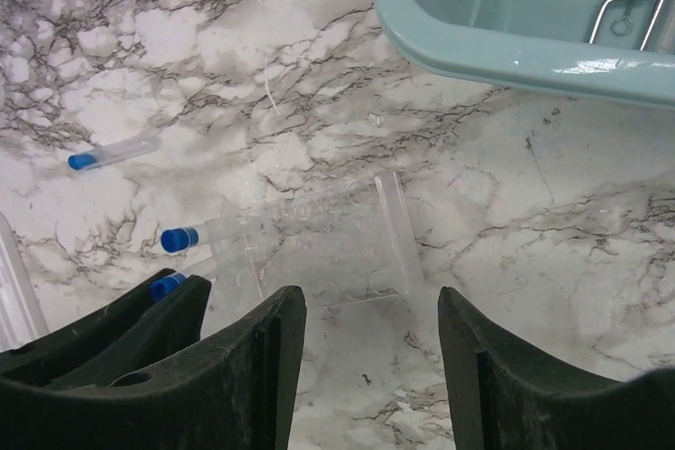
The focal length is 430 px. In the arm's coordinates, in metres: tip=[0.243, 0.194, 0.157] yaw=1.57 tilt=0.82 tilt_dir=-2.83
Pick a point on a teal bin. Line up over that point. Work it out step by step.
Teal bin: at (502, 42)
Going straight down, the gripper lands at: (446, 248)
Gap right in the image ≈ 0.043 m
Gap up in the image ≈ 0.078 m
Image right, in the arm's axes = (cos(yaw), sin(yaw)) = (cos(1.57), sin(1.57)) = (0.001, 1.000)
Image up, in the arm's axes = (-sin(yaw), cos(yaw)) = (-1.000, 0.001)
Move = gap right · image right + gap up · image up = 0.043 · (0.001, 1.000) + 0.078 · (-1.000, 0.001) = (-0.078, 0.043) m
Goal = tip + move = (0.243, 0.194) + (-0.078, 0.043) = (0.165, 0.237) m
Distance to move = √((-0.078)² + 0.043²) = 0.089 m
Lined up before the move (within 0.02 m)? 0.089 ≥ 0.02, so no
